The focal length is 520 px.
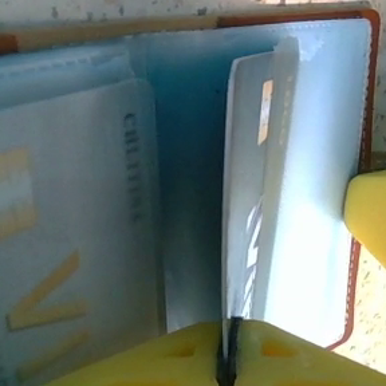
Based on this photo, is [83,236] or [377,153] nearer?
[83,236]

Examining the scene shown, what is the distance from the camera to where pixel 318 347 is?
78mm

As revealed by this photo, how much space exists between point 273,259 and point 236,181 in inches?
1.63

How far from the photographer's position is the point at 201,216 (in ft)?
0.357

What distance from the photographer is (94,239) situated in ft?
0.301

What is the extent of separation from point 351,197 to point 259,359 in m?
0.078

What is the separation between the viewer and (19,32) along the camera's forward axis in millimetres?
78

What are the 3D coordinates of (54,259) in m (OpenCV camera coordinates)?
(-0.022, 0.011, 0.087)

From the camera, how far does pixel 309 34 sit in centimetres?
11.6

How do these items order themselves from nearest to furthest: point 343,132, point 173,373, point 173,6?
point 173,373, point 173,6, point 343,132

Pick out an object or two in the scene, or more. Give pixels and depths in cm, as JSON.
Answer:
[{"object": "pale grey credit card", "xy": [253, 173], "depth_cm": 10.4}]

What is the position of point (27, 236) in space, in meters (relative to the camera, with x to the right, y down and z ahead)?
(-0.025, 0.007, 0.083)

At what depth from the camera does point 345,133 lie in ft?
0.443

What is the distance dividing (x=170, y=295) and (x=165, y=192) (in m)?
0.023

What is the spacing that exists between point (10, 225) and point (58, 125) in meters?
0.017

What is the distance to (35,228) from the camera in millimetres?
83

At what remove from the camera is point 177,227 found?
0.106 meters

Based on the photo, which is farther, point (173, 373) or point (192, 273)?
point (192, 273)
